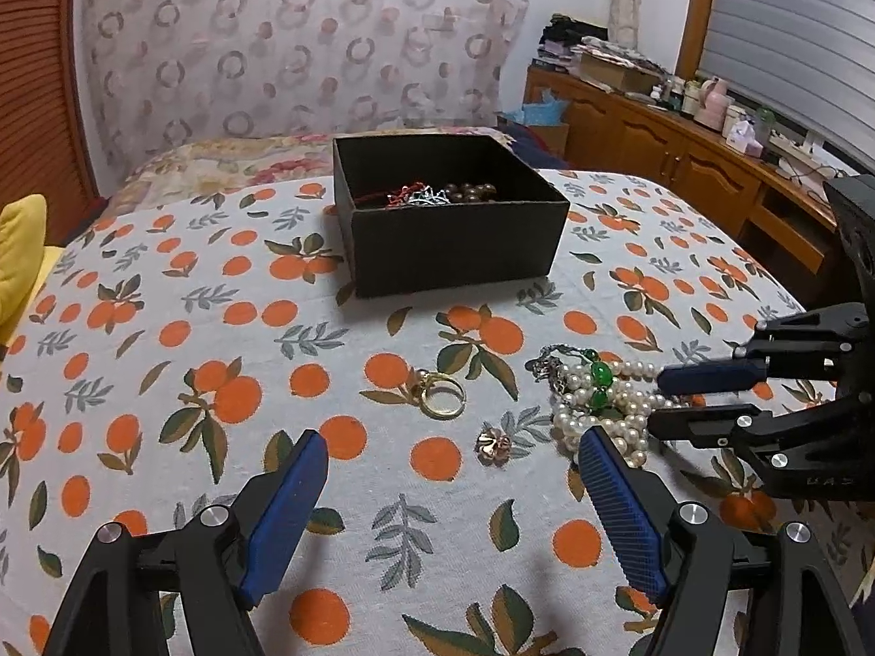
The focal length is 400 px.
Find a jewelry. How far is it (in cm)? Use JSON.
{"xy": [424, 378], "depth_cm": 19.0}
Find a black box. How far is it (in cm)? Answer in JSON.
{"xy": [402, 249], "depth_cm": 21.1}
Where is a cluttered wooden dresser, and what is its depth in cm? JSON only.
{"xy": [787, 228], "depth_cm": 94.0}
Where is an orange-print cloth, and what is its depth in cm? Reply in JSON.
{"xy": [449, 593], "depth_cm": 12.0}
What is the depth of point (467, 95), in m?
1.958
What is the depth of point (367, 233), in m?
0.196
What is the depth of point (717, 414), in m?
0.150
